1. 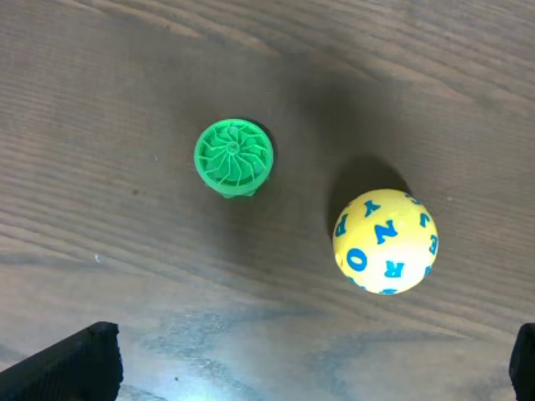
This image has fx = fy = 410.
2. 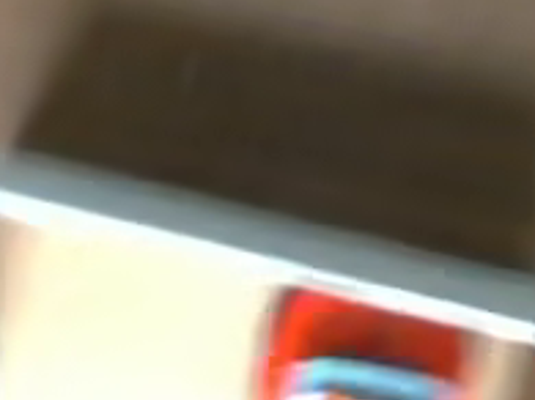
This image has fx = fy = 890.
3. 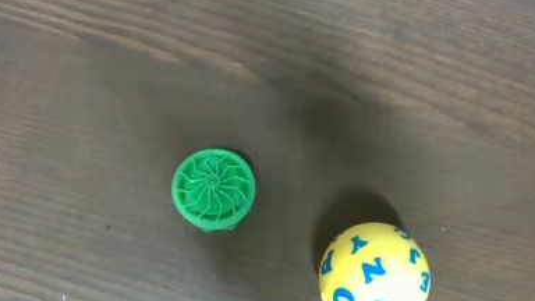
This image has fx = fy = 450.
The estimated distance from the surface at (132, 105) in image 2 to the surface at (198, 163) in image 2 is 3.0 centimetres.
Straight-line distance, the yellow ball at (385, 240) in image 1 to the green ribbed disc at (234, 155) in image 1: 11.2 centimetres.
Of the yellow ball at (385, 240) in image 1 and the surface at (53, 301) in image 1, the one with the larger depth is the surface at (53, 301) in image 1.
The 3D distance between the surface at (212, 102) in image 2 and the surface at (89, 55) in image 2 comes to 4.6 centimetres.
